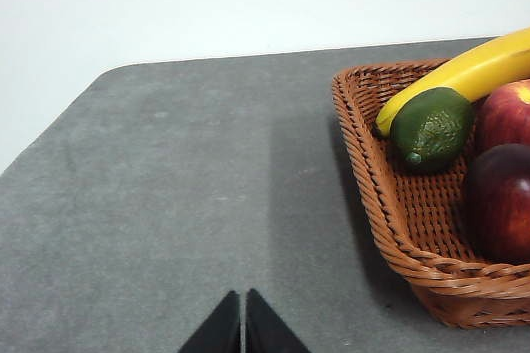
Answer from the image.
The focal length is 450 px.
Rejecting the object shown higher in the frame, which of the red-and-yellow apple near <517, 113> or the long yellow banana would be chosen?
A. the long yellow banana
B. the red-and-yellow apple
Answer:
B. the red-and-yellow apple
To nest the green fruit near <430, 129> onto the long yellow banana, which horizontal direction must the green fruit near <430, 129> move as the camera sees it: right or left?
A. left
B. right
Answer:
B. right
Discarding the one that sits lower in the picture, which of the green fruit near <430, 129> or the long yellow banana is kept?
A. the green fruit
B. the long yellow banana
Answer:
B. the long yellow banana
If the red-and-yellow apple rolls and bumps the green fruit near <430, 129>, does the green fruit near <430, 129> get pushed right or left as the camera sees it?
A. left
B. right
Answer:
A. left
